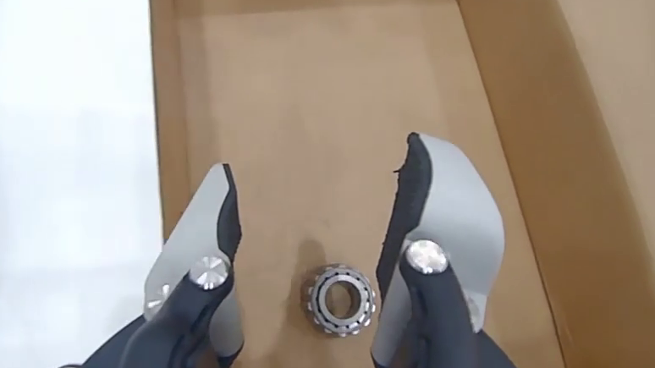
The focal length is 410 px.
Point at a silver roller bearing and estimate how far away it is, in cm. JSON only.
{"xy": [342, 304], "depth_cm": 21.5}
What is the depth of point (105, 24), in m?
0.256
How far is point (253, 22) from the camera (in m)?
0.262
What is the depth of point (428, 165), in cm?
10.1
